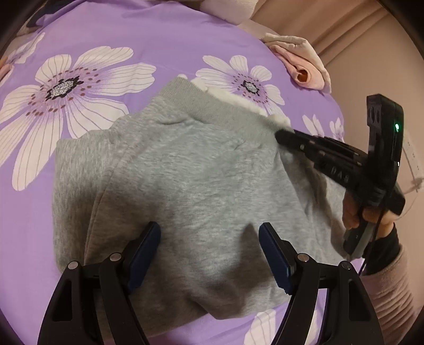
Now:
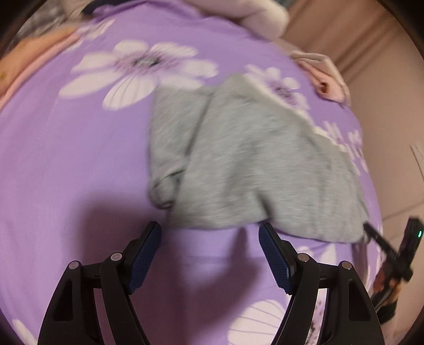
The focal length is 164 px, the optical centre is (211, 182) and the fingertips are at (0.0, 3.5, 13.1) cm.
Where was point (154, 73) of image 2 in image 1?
[65, 108]
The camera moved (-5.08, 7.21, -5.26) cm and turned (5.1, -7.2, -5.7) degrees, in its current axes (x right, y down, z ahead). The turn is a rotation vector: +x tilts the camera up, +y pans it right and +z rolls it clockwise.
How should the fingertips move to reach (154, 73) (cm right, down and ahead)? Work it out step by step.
Match in image 1: (65, 108)
Lens distortion: large, but it has little effect on this depth
With the camera's turn undone = (65, 108) rotated by (-5.1, 7.2, 5.7) degrees = (109, 119)
Parallax in y = 119 - 73 = 46 px
Pixels from centre = 119 - 182 = -63 px
Depth = (focal length * move down - pixels from centre * move ahead) / parallax = (164 * 7.21 - (-63) * (-5.26)) / 46 = (1182.44 - 331.38) / 46 = 851.06 / 46 = 18.5 cm
Right of the camera ≈ -8.1 cm
Down from the camera ≈ -15.4 cm
From the fingertips = (right, down, depth) - fingertips = (-8.1, -15.4, 18.5) - (0.0, 3.5, 13.1) = (-8.1, -18.9, 5.4) cm
Between the fingers? no
